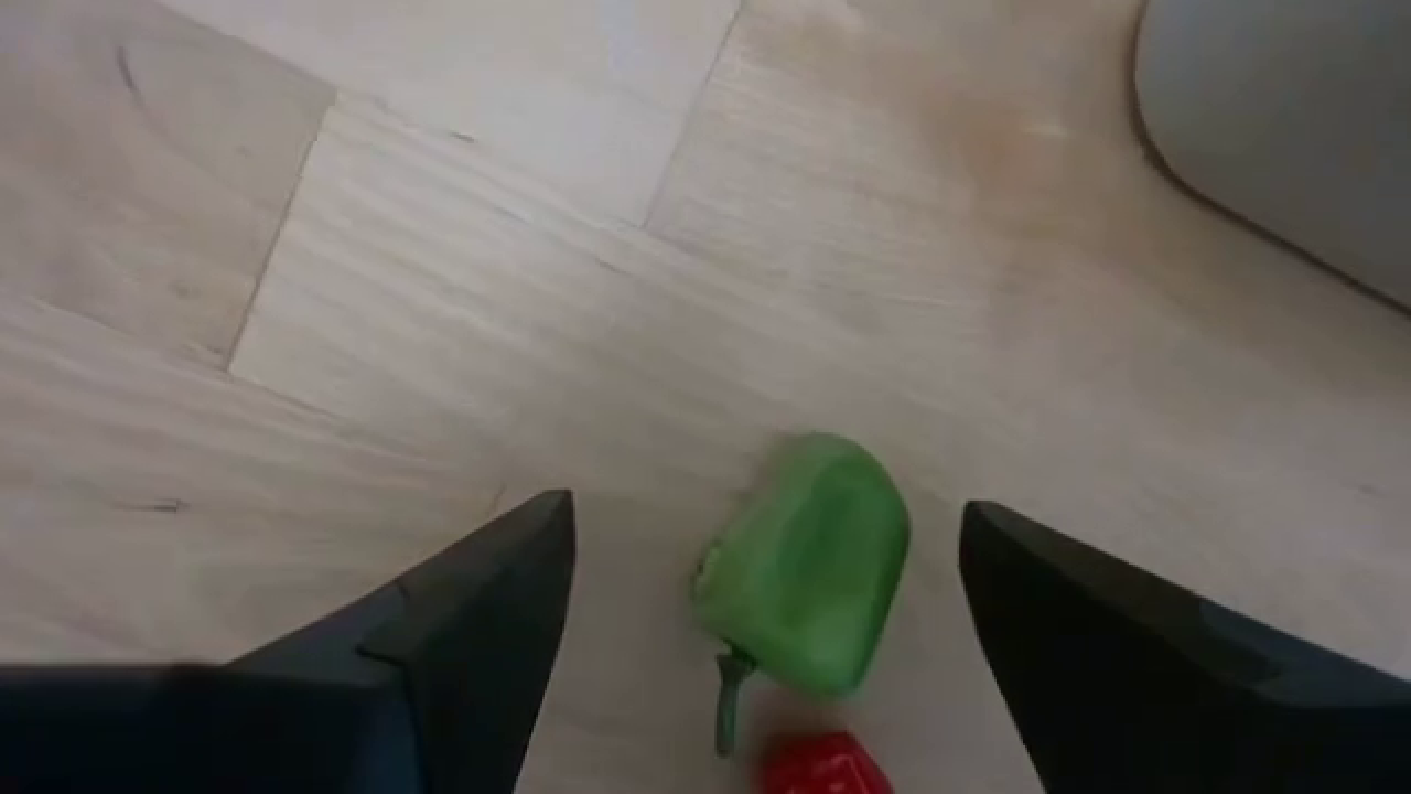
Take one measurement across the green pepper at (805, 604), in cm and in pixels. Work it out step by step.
Real size: about 3.0 cm
Endpoints: (698, 569), (880, 629)
Size in pixels = sqrt((880 - 698)^2 + (629 - 569)^2) = 192 px
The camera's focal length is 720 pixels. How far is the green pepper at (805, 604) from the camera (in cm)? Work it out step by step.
Distance from the camera = focal length * real size / size in pixels = 720 * 3.0 / 192 = 11.2 cm
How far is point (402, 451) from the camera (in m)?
0.12
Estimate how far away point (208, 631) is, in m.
0.11
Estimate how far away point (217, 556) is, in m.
0.11
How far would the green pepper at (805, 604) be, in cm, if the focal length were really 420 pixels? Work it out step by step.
Distance from the camera = focal length * real size / size in pixels = 420 * 3.0 / 192 = 6.6 cm
